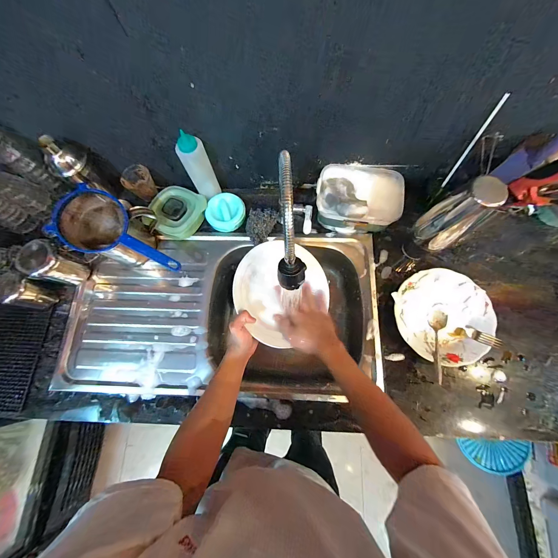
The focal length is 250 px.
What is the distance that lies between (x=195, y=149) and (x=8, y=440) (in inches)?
51.21

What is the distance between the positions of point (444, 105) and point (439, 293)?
0.384m

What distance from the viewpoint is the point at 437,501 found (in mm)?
281

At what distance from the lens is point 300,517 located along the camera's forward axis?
29.9 cm

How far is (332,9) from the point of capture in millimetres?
432

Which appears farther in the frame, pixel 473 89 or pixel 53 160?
pixel 53 160

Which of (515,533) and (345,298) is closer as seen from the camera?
(345,298)

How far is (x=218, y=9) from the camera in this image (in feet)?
1.348

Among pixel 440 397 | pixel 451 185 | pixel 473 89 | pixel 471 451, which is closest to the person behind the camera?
pixel 473 89

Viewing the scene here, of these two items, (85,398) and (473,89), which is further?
(85,398)

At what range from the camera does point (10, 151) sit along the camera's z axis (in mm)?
553

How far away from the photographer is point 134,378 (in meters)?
0.592

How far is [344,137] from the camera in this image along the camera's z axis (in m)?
0.579

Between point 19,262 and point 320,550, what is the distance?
0.720 meters

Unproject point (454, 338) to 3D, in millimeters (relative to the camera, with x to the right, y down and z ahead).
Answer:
(393, 134, 565)

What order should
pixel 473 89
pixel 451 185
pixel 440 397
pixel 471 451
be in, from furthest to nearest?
pixel 471 451, pixel 451 185, pixel 440 397, pixel 473 89

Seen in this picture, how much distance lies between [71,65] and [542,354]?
3.667ft

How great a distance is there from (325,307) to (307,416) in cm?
23.7

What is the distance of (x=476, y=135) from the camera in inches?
19.93

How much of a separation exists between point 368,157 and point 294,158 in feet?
0.574

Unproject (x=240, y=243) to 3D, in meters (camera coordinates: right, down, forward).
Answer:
(-0.099, -0.089, 0.642)

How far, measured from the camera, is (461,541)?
241mm

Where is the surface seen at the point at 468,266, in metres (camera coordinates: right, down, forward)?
(0.478, -0.031, 0.635)
